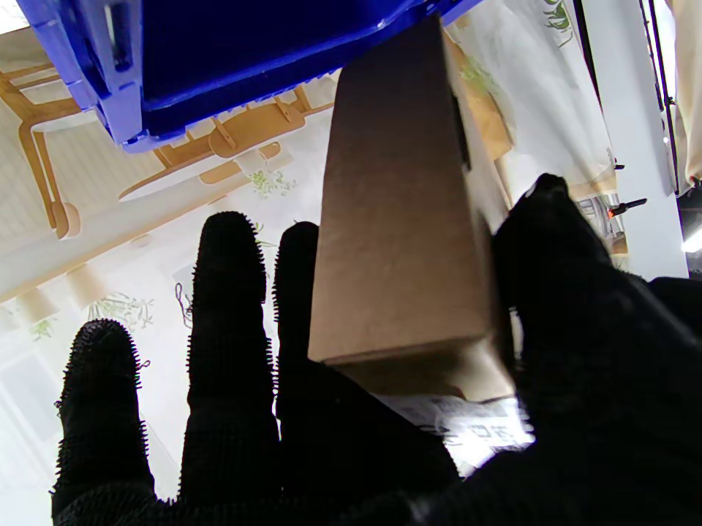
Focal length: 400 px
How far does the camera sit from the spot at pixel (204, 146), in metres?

0.595

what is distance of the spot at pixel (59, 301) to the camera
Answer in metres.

0.460

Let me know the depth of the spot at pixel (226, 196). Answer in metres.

0.591

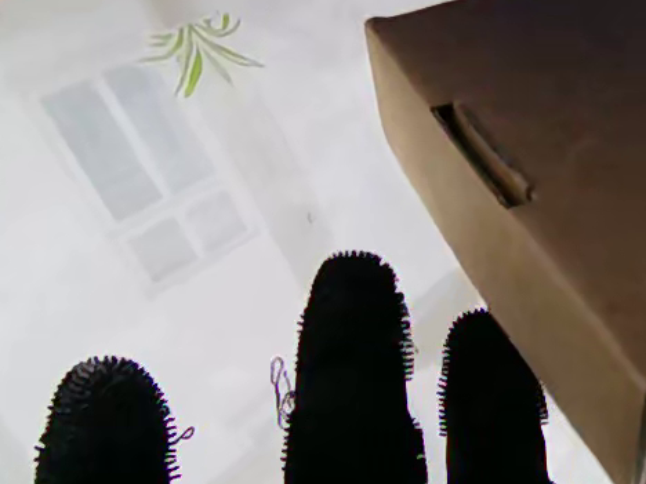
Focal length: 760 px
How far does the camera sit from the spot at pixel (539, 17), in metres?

0.155

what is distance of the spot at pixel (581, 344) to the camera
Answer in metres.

0.105

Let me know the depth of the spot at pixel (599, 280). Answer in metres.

0.105

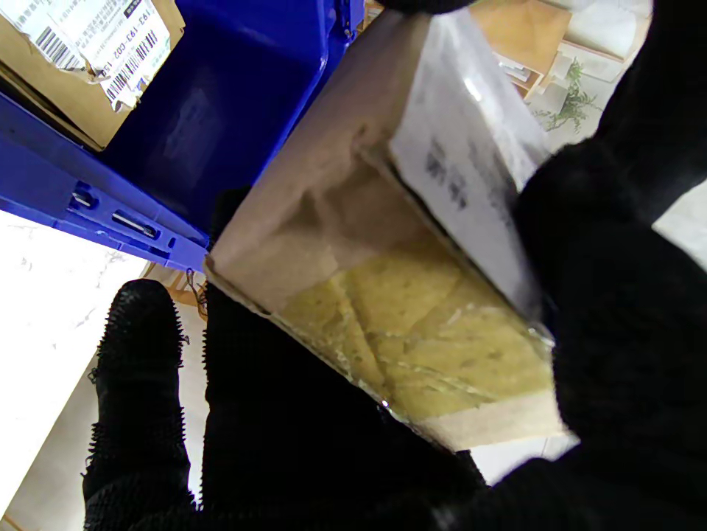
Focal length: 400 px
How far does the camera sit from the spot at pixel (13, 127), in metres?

0.108

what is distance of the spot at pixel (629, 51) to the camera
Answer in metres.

0.854

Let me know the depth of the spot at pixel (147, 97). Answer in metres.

0.307

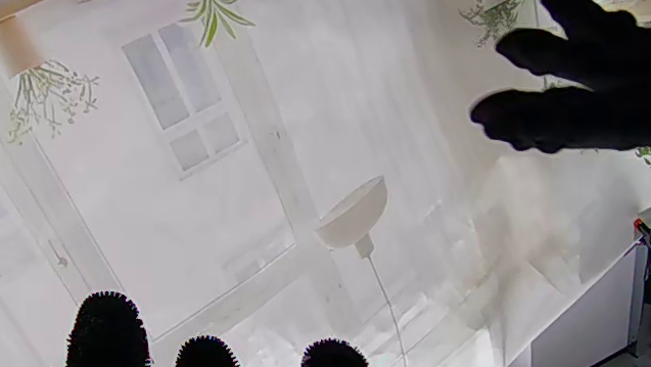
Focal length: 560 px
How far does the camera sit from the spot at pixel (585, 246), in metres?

1.218

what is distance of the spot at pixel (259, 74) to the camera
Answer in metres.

0.665

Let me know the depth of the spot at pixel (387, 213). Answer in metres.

0.812

